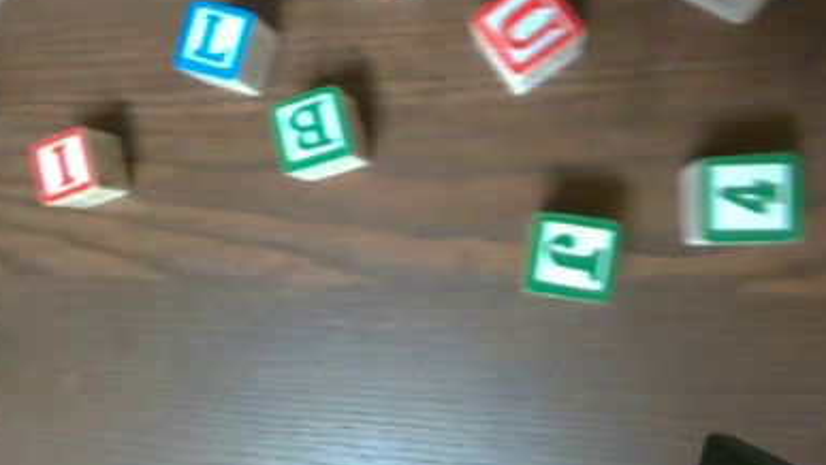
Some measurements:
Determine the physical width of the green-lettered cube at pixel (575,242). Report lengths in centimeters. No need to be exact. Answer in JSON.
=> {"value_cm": 3}
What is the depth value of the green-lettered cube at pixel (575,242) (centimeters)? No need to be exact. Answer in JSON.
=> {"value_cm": 25}
